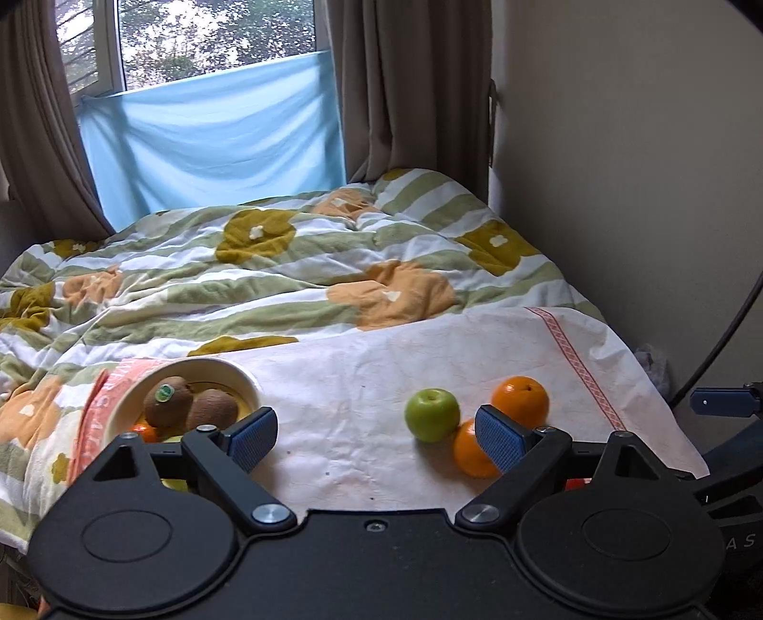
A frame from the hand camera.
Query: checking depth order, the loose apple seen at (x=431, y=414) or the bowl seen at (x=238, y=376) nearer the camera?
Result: loose apple
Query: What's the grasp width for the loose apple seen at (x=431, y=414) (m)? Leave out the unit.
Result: 0.052
